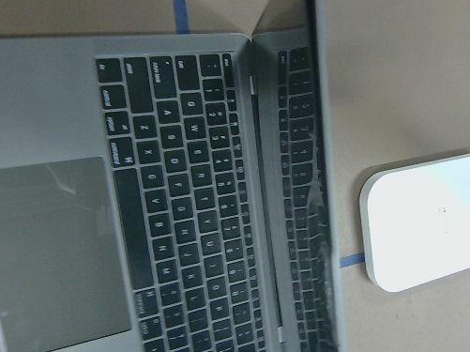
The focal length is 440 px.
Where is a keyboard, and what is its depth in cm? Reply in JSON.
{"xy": [170, 104], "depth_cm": 33.9}
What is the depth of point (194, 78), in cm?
34.5
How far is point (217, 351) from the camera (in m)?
0.372
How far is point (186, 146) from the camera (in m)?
0.348
